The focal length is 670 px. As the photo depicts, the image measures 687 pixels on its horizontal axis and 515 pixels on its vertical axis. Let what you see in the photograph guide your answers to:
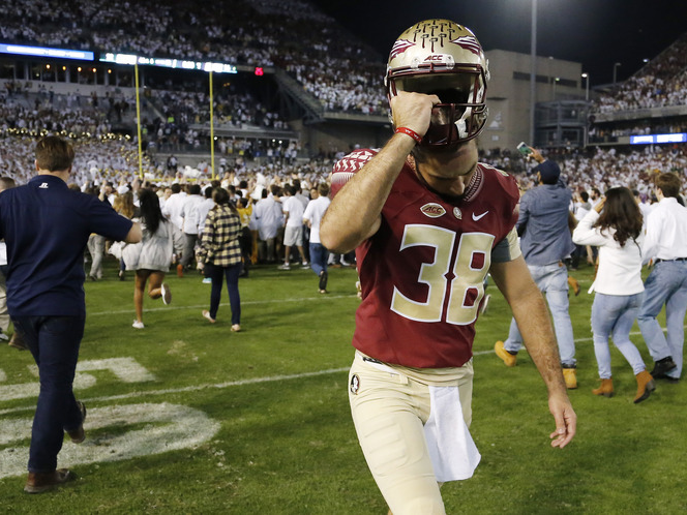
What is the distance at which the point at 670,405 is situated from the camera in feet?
19.2

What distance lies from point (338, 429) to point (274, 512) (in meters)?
1.37

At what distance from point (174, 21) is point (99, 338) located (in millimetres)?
49184

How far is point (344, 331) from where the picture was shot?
874 centimetres

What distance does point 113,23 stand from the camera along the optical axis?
48239 mm

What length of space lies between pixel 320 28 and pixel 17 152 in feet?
115

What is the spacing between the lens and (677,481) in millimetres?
4268

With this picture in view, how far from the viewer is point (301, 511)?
3.81 meters

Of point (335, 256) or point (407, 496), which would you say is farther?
point (335, 256)

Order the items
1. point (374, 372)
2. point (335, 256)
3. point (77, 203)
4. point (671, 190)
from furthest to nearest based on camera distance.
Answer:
point (335, 256)
point (671, 190)
point (77, 203)
point (374, 372)

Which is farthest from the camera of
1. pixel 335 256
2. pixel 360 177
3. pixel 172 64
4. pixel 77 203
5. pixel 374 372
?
pixel 172 64

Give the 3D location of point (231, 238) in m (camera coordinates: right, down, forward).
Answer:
(-1.48, -0.25, 8.78)

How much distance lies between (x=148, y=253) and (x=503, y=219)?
22.7 feet

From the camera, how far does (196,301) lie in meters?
10.9

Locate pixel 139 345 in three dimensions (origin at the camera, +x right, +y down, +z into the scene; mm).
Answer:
(-2421, 1048, 7869)

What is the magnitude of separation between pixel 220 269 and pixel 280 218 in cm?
703

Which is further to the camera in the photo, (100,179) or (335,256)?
(100,179)

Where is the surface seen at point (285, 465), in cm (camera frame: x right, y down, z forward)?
(-39, 139, 446)

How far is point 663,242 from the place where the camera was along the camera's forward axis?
6.45 m

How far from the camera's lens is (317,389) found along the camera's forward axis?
6.17m

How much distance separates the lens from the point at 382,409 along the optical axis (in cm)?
220

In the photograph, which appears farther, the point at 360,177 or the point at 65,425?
the point at 65,425

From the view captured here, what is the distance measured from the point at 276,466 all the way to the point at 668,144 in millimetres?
54466
